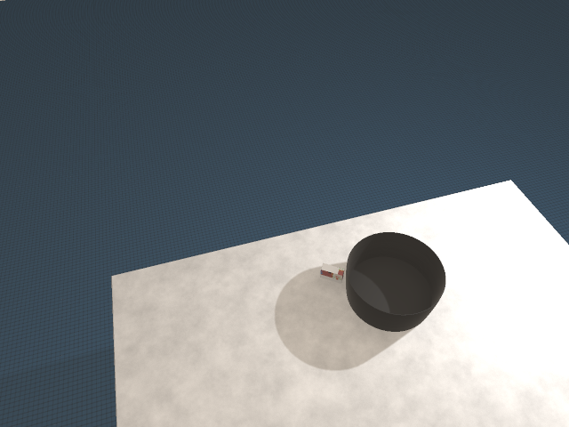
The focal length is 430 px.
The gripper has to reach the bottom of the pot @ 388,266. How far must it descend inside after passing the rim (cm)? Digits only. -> 9.4
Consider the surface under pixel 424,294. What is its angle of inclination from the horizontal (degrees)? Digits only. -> 0
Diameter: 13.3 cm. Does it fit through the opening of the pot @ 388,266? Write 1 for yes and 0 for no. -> 1
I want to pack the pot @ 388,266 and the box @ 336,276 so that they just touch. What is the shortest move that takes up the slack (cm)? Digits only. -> 0.8
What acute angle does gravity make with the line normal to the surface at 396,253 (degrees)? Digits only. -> 83
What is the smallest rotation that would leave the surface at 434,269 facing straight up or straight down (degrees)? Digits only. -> 86
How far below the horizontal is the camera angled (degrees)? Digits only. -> 50
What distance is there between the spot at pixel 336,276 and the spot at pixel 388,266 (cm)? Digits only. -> 14.7
